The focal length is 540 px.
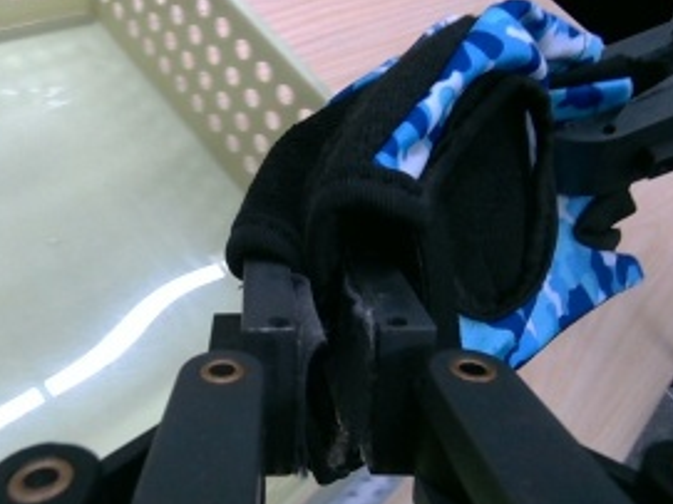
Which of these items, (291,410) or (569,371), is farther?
(569,371)

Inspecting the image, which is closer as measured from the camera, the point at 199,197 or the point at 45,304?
the point at 45,304

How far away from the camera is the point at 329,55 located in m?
0.379

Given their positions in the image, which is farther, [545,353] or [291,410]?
[545,353]

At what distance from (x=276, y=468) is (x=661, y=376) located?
0.340 meters

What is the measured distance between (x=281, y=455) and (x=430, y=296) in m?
0.035

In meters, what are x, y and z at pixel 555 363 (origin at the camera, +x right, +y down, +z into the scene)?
(0.120, 0.062, 0.317)

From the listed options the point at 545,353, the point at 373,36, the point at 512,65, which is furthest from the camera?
the point at 373,36

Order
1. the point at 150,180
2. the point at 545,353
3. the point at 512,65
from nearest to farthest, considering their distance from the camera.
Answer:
the point at 512,65
the point at 150,180
the point at 545,353

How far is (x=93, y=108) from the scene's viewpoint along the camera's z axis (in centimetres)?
27.1

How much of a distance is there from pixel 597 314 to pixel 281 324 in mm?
324

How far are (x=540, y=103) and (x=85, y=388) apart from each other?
0.183 m

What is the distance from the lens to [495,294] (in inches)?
5.28

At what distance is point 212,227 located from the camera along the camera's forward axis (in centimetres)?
26.5

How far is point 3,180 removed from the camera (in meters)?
0.229

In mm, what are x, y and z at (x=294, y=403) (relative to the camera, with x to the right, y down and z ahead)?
(-6, 22, 78)

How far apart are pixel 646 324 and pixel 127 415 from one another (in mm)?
324

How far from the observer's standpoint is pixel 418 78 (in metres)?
0.096

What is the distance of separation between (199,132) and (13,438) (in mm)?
171

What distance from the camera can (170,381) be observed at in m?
0.217

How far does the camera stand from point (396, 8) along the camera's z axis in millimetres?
453

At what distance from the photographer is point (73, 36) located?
0.948 ft

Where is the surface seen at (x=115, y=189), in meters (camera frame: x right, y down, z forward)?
(-0.108, -0.030, 0.251)
